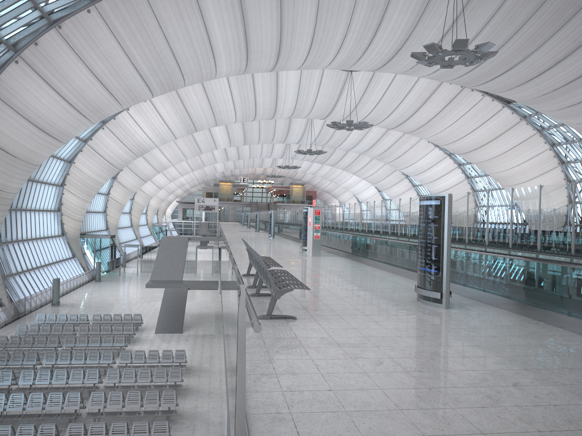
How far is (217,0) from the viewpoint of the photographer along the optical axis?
25.4 meters

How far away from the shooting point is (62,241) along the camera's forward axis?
45480 millimetres

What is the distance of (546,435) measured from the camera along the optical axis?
3394 mm

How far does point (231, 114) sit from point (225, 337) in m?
44.9

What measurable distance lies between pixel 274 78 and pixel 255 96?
2873mm

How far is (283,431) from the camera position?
11.0 ft

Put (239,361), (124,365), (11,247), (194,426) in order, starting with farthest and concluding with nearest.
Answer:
(11,247) > (124,365) > (194,426) > (239,361)

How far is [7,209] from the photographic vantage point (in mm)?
30670

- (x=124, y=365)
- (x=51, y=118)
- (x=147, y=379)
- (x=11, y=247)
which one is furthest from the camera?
(x=11, y=247)

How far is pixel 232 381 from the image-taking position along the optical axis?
2987 millimetres

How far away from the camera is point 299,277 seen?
1194 cm

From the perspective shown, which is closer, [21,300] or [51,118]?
[51,118]

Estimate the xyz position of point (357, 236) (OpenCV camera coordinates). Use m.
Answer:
(2.30, 0.64, 17.48)

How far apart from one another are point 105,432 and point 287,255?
8.40 m

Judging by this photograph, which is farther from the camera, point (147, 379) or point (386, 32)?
point (386, 32)

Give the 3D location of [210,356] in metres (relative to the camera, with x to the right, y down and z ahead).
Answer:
(-3.67, 6.29, 22.82)

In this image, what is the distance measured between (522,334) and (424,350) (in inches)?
70.8

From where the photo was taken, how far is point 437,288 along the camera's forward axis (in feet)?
27.4

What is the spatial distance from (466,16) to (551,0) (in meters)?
4.36

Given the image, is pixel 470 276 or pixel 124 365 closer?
pixel 470 276

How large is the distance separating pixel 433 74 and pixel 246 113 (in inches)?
757

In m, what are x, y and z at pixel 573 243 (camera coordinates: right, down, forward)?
(5.06, 0.46, 9.03)

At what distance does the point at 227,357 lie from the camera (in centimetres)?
416
